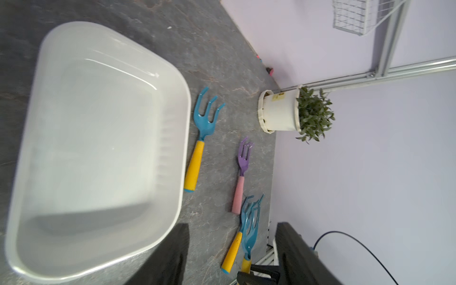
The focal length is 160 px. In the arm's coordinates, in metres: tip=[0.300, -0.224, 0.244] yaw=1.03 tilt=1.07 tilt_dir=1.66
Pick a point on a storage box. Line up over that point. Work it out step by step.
Storage box: pixel (182, 123)
Where the gripper would land: (96, 188)
Error right in the image ≈ 0.089 m
Error up in the image ≈ 0.087 m
Image right, in the arm's axes = (cos(yaw), sin(yaw)) = (cos(1.03), sin(1.03)) = (0.515, 0.857)
Image up, in the arm's axes = (-sin(yaw), cos(yaw)) = (-0.857, 0.515)
Move = error right * image right + error up * image up = 0.089 * (0.515, 0.857) + 0.087 * (-0.857, 0.515) = (-0.029, 0.121) m
New position = tip + move = (0.300, -0.224) + (-0.029, 0.121) = (0.271, -0.103) m
Length of the move = sqrt((-0.029)^2 + 0.121^2) = 0.124 m
Already lined up (within 0.02 m)? 0.124 >= 0.02, so no
